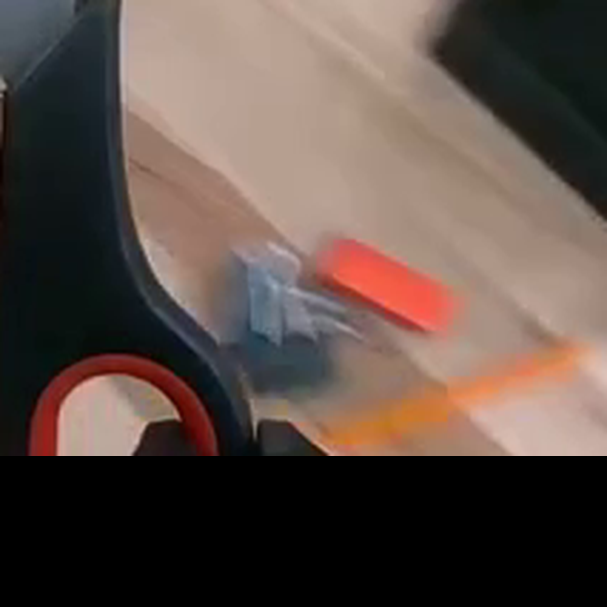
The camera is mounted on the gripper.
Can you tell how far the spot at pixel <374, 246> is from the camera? I'd estimate 14 inches.
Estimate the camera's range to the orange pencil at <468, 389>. 14 inches from the camera.
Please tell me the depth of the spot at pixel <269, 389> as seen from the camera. Roughly 13 inches from the viewpoint.
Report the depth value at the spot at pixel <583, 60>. That's 16 inches.
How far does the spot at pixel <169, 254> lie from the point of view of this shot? 14 inches or so.
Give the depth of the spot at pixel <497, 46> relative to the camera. The camera is 15 inches from the spot at pixel <497, 46>.
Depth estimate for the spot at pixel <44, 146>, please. Depth: 4 inches.
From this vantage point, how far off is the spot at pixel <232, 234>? 14 inches.
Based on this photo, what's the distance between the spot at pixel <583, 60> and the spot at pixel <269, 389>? Straight line: 7 inches.
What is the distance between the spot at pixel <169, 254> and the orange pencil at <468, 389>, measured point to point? 5 inches or so.
